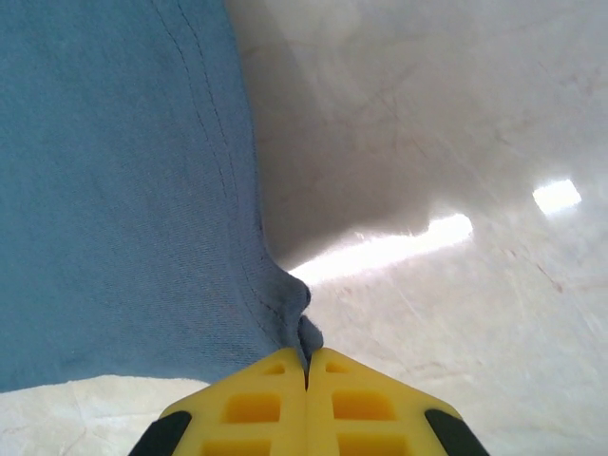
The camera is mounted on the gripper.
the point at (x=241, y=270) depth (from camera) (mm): 133
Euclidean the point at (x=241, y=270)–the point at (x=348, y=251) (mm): 38
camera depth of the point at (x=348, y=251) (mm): 124
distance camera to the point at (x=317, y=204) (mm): 119
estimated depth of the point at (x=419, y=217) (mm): 112
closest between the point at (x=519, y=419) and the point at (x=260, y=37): point at (x=260, y=37)
